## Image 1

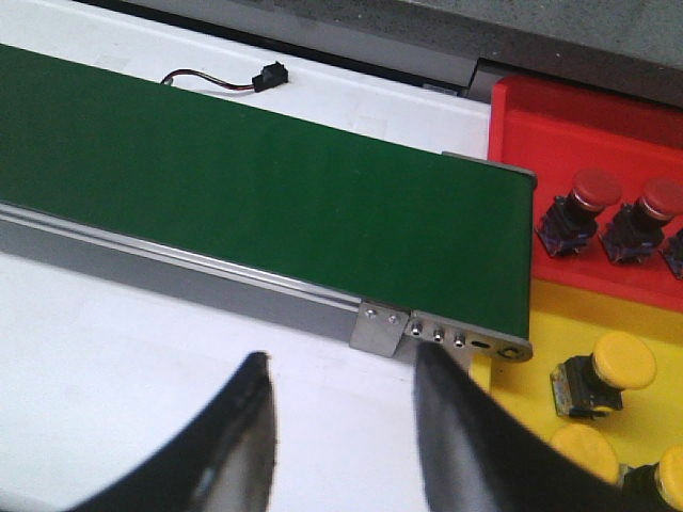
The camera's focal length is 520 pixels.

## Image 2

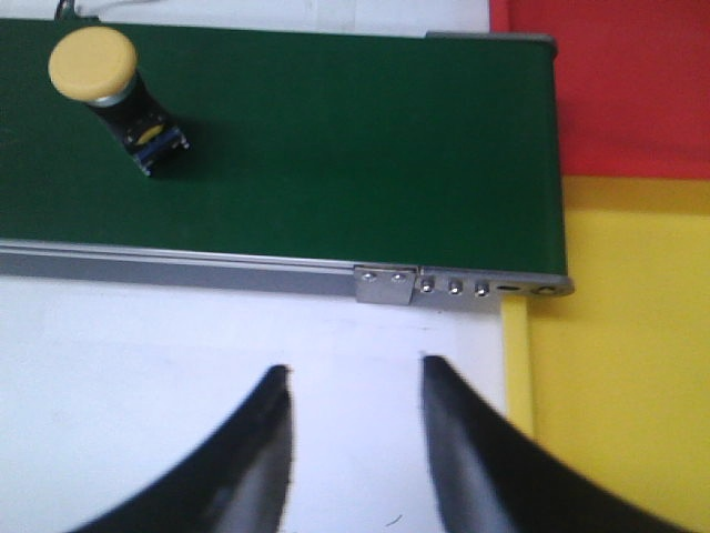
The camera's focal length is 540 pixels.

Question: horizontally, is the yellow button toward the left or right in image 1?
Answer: Right

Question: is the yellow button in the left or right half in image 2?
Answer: Left

